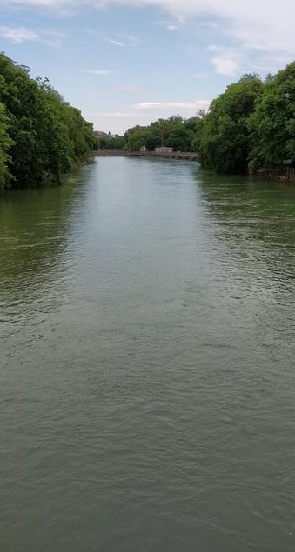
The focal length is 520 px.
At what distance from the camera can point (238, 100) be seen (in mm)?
78953

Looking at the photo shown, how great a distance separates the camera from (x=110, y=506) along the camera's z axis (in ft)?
26.3

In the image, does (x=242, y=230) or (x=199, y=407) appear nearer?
(x=199, y=407)

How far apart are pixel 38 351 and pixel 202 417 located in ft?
17.1

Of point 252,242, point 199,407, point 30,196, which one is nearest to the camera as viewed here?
point 199,407

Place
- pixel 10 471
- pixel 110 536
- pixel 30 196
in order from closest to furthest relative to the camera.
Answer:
pixel 110 536
pixel 10 471
pixel 30 196

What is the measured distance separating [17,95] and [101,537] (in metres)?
52.2

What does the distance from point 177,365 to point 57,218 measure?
24.1 m

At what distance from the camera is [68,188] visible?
2281 inches

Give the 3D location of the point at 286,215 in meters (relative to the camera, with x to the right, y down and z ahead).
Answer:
(9.71, -4.25, 36.39)

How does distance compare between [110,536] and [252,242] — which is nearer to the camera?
[110,536]

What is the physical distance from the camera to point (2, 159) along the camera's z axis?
41318mm

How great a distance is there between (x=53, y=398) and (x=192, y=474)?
12.6 feet

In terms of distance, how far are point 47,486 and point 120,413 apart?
2.45 metres

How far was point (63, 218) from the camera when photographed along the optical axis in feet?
115

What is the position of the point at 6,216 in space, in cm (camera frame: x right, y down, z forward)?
(-968, -413, 3587)

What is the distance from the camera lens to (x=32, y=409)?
10.8 meters

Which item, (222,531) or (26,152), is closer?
(222,531)

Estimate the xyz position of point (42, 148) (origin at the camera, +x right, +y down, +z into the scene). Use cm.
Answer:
(-1107, -1346, 5484)

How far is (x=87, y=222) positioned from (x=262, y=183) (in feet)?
112

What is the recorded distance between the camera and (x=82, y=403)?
10968mm

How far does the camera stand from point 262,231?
99.1 ft

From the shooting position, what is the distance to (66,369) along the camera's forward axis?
41.3ft
